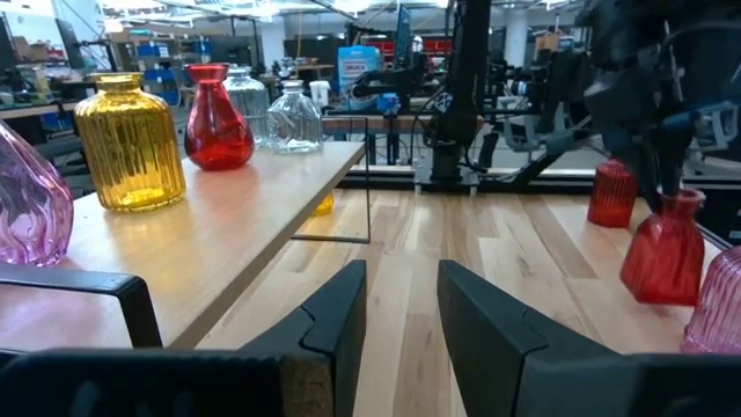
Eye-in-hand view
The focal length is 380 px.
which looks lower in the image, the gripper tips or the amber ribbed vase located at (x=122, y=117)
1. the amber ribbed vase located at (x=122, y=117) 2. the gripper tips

2

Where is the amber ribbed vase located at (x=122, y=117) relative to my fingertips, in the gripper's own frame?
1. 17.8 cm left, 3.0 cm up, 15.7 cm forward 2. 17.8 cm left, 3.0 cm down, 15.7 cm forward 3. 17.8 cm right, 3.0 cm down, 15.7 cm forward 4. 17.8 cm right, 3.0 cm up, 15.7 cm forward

1

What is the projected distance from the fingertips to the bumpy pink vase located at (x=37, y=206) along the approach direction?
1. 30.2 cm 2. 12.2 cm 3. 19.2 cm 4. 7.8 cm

4

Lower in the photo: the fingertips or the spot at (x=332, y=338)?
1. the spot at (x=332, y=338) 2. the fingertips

1

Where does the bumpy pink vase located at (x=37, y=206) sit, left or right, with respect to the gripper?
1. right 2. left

2

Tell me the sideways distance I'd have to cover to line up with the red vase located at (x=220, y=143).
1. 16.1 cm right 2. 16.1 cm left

2

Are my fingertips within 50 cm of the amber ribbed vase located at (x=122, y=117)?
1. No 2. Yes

2

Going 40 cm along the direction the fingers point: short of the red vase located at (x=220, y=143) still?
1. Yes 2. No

2

